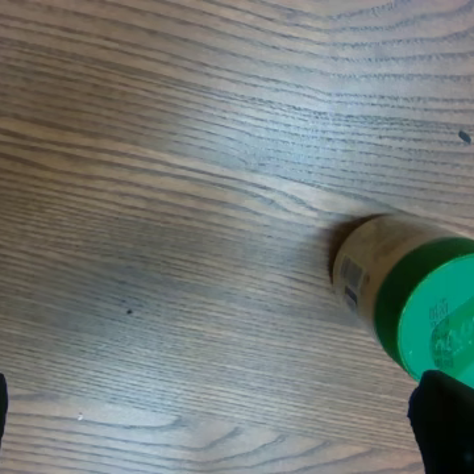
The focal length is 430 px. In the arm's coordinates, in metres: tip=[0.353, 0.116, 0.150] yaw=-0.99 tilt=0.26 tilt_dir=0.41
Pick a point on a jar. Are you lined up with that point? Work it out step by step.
Jar: pixel (447, 298)
Spot straight below the gripper: (191, 241)
Error right in the image ≈ 0.104 m
Error up in the image ≈ -0.006 m
Image right, in the arm's axes = (cos(yaw), sin(yaw)) = (cos(-0.99), sin(-0.99)) = (0.549, -0.836)
Image up, in the arm's axes = (-sin(yaw), cos(yaw)) = (0.836, 0.549)
Move = error right × image right + error up × image up = 0.104 × (0.549, -0.836) + (-0.006) × (0.836, 0.549) = (0.052, -0.090) m
Goal = tip + move = (0.353, 0.116) + (0.052, -0.090) = (0.405, 0.026) m
Length of the move = √(0.052² + (-0.090)²) = 0.104 m
Lined up (within 0.02 m)? 0.104 ≥ 0.02, so no
